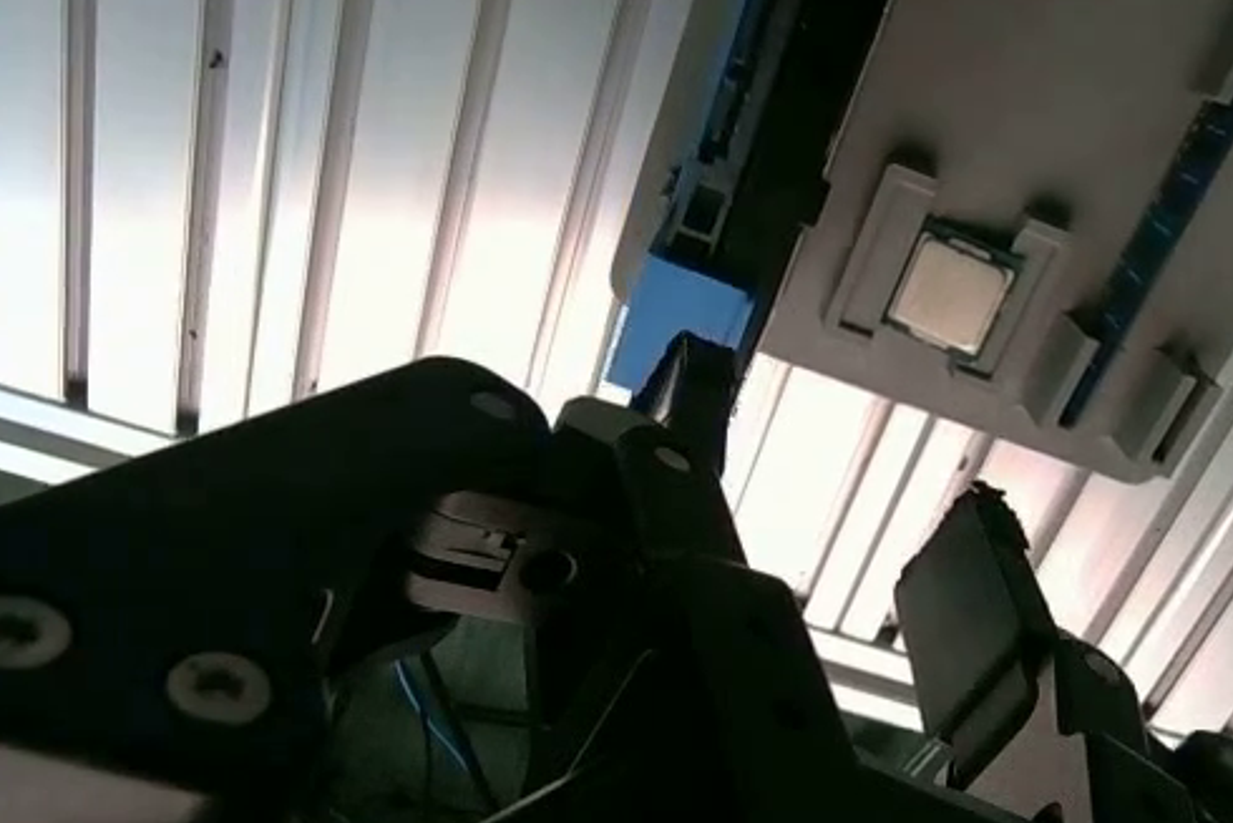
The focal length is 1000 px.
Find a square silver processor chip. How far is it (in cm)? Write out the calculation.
Position in the image: (949, 295)
Endpoints: (930, 340), (971, 246)
Apparent size = √((971 − 930)² + (340 − 246)²) = 103 px
Real size ≈ 3.3 cm
Distance = focal length × real size / apparent size = 1000 × 3.3 / 103 = 32.0 cm
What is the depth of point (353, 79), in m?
0.311
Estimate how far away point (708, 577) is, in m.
0.092
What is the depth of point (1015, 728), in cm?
11.9
